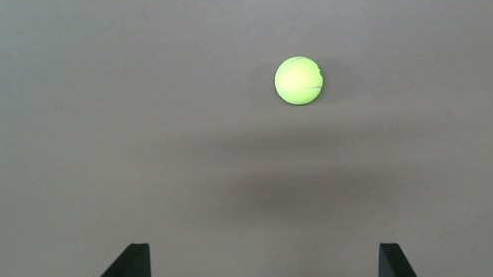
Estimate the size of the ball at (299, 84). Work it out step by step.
Actual span: about 6.7 cm
Edge pixels: (299, 56), (299, 105)
Span in pixels = 105 - 56 = 49 px
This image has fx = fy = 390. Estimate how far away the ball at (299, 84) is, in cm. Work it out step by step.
Depth = focal length * actual span / span in pixels = 390 * 6.7 / 49 = 53.3 cm
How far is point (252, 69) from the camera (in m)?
0.563
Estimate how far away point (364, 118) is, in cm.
56.8
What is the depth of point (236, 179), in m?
0.593
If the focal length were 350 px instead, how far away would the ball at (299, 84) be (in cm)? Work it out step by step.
Depth = focal length * actual span / span in pixels = 350 * 6.7 / 49 = 47.9 cm
